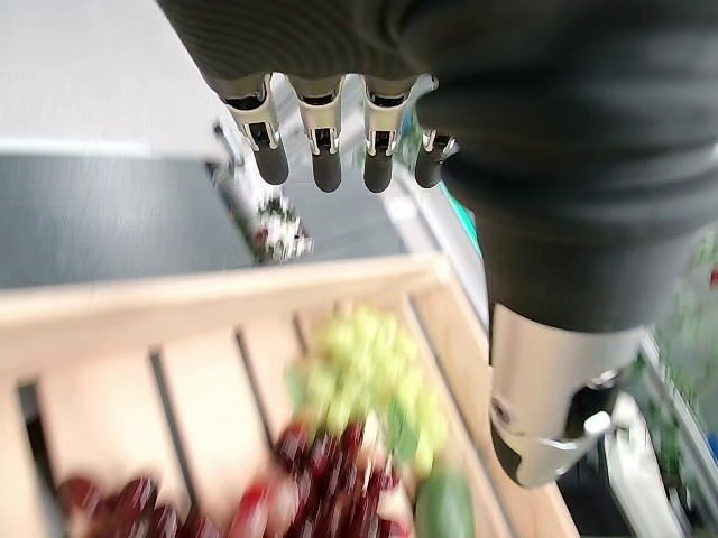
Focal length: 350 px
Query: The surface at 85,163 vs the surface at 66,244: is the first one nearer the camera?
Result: no
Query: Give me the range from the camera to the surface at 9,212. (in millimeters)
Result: 249 millimetres
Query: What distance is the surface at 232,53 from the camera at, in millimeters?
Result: 72 millimetres
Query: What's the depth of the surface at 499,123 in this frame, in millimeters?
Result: 53 millimetres
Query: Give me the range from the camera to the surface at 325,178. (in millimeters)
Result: 180 millimetres
